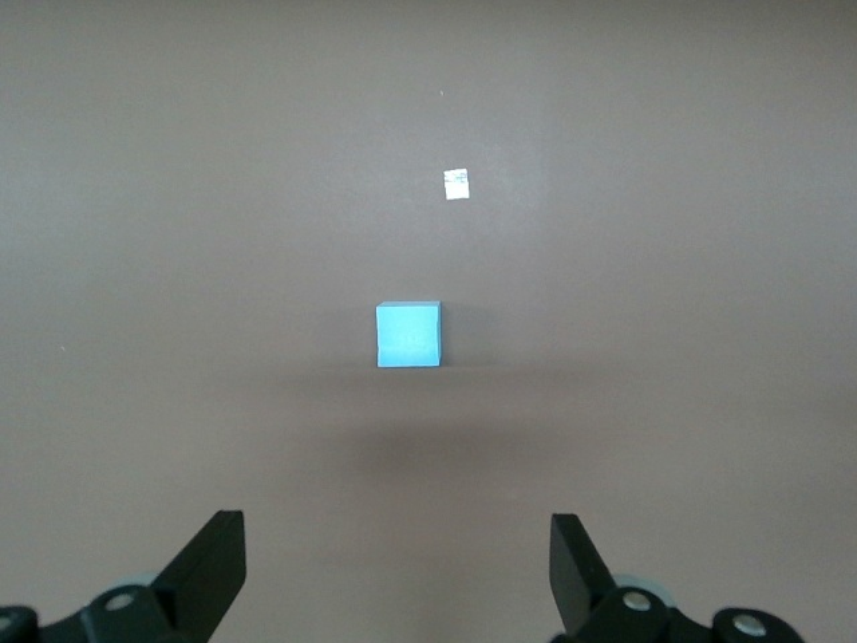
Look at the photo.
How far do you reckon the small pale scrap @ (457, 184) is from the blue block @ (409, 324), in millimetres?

My estimate is 160 millimetres.

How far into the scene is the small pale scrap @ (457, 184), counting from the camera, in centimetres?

Around 54.4 centimetres.

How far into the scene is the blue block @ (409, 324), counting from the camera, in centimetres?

It's 50.3 centimetres away.

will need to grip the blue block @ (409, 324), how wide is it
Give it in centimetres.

6.0 centimetres, roughly.

